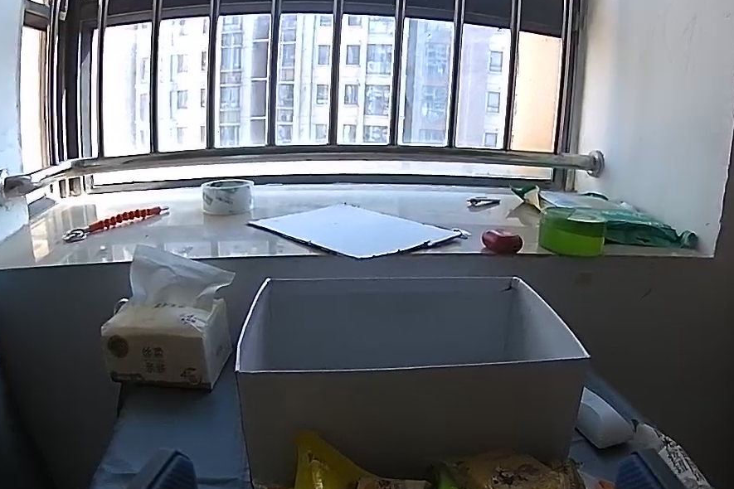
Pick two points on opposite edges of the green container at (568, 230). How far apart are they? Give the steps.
True size ≈ 9.7 cm
Edges: (539, 228), (605, 235)
Size in the image = √((605 - 539)² + (235 - 228)²) = 66 px
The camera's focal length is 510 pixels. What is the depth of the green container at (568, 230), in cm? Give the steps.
Depth = focal length × true size / size in the image = 510 × 9.7 / 66 = 75.0 cm
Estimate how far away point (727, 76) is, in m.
0.678
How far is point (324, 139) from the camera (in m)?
1.016
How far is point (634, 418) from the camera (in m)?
0.534
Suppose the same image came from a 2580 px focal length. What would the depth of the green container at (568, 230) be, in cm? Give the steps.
Depth = focal length × true size / size in the image = 2580 × 9.7 / 66 = 379.2 cm
